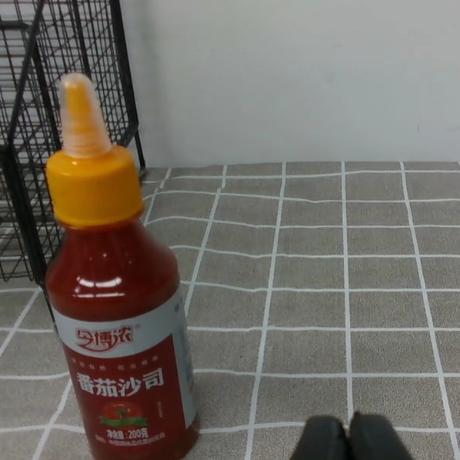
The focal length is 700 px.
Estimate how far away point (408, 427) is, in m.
0.350
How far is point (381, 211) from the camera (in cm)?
52.9
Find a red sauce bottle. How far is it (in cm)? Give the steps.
Position in the image: (113, 276)
Endpoints: (47, 289), (174, 257)
Size in pixels = √((174 - 47)² + (289 - 257)²) = 131 px
Real size ≈ 5.1 cm
Depth = focal length × real size / size in pixels = 700 × 5.1 / 131 = 27.3 cm
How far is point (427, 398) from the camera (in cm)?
36.6
